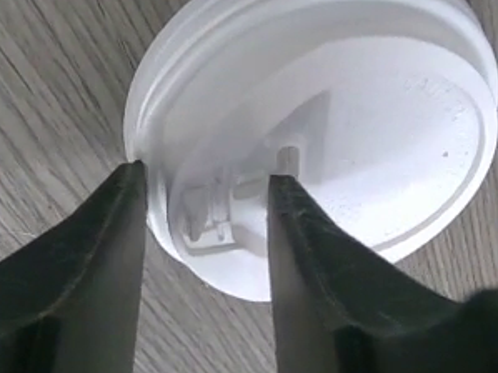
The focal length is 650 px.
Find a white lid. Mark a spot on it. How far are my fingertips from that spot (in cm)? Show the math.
Where the fingertips would meet: pixel (205, 186), depth: about 14.9 cm
White lid: pixel (332, 67), depth: about 12.6 cm
Forward = object depth - fingertip depth = 12.6 - 14.9 = -2.3 cm
Right of the fingertips: about 2.5 cm
Down from the fingertips: about -2.6 cm
Distance = sqrt(forward^2 + right^2 + down^2) = sqrt((-2.3)^2 + 2.5^2 + (-2.6)^2) = 4.3 cm
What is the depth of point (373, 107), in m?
0.13
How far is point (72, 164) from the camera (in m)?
0.16
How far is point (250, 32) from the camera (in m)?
0.13
